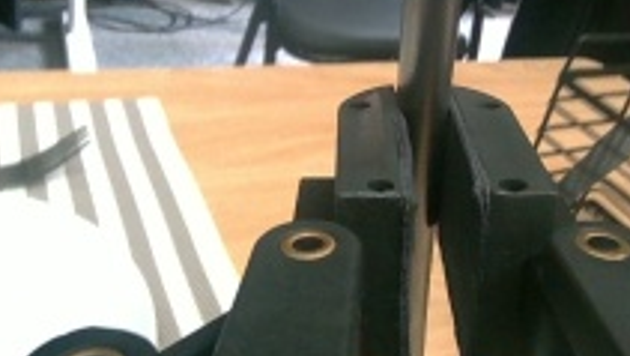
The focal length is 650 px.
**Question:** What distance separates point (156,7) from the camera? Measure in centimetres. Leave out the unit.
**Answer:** 218.9

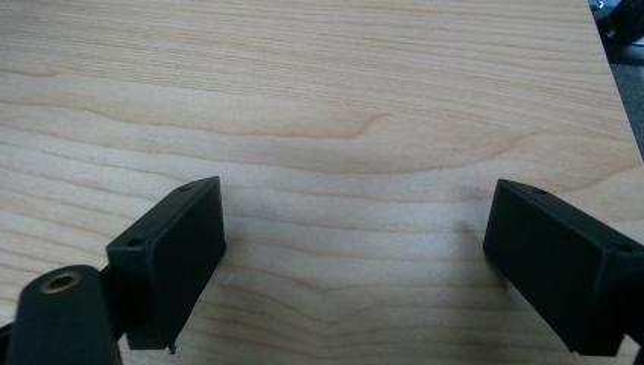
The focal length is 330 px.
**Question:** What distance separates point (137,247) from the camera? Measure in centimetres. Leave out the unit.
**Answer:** 6.3

